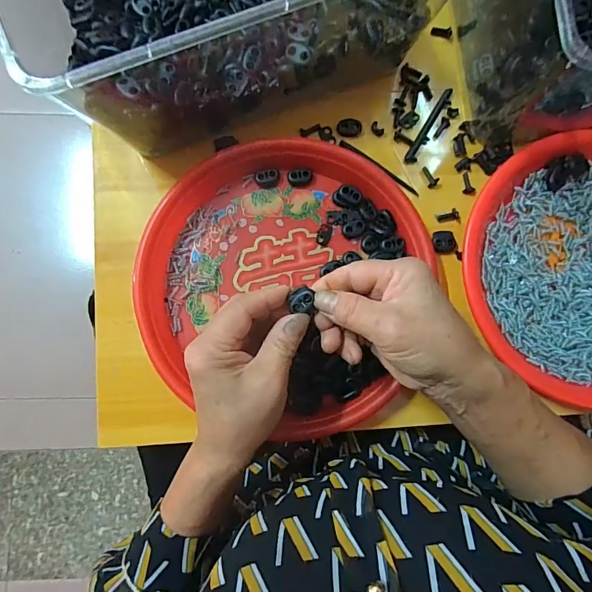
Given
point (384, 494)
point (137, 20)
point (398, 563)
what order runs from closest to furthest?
1. point (398, 563)
2. point (384, 494)
3. point (137, 20)

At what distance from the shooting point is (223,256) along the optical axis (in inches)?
13.57

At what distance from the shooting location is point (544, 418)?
0.268 m

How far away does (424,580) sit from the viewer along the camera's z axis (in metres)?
0.194

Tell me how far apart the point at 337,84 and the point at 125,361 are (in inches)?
12.20

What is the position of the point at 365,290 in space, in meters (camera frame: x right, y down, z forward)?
(0.047, -0.003, 0.269)

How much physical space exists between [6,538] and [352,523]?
0.916 m

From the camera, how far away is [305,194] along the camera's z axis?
35.1 centimetres

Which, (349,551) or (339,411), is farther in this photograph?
(339,411)

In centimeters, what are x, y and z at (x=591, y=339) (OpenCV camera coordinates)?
(24.6, 3.6, 33.7)

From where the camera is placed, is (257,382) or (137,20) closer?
(257,382)

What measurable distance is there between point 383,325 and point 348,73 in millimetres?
248

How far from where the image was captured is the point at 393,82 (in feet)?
1.193

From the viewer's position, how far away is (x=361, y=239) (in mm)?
347

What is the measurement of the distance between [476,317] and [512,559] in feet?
0.608

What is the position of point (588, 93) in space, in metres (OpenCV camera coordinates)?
(0.249, -0.172, 0.344)

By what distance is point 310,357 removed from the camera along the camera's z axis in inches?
13.01

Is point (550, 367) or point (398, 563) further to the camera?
point (550, 367)

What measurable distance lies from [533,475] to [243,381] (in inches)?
8.24

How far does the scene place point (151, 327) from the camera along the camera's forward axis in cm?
31.5

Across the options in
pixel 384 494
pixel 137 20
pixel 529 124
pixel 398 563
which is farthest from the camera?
pixel 529 124

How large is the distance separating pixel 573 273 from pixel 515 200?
80 millimetres

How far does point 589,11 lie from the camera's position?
31.7cm
